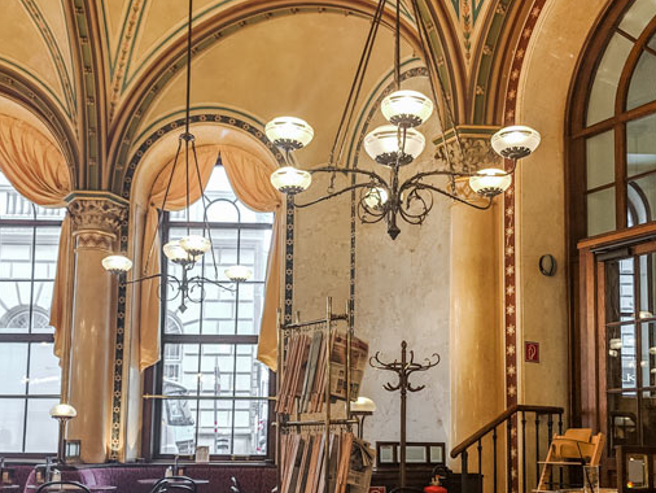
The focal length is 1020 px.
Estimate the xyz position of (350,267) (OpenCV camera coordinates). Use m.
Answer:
(0.27, 0.26, 12.22)

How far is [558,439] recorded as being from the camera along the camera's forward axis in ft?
23.5

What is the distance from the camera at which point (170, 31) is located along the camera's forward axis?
11520 millimetres

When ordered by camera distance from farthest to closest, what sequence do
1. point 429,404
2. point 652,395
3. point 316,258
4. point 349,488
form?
point 316,258, point 429,404, point 652,395, point 349,488

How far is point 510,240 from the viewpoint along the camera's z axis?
29.5 feet

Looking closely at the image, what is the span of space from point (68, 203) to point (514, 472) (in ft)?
20.6

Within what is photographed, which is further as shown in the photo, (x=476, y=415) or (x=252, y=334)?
(x=252, y=334)

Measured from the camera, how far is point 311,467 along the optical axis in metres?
5.49

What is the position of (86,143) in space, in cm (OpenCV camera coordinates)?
(-283, -120, 1186)

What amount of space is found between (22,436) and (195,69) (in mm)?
5056

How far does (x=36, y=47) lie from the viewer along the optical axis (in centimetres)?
1181

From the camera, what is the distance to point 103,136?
466 inches

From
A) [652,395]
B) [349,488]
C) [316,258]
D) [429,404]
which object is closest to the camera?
[349,488]

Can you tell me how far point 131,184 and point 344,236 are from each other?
265 cm

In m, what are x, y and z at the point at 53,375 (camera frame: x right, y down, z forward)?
(-3.49, 1.64, 12.90)

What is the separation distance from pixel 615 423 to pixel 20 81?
7963 millimetres

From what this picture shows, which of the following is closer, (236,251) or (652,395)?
(652,395)

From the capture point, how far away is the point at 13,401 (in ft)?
42.1

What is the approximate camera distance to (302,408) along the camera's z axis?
565cm

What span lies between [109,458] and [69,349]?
1396 mm

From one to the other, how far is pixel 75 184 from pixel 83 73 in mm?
1331

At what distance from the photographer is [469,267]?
8975 mm

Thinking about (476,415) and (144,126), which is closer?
(476,415)
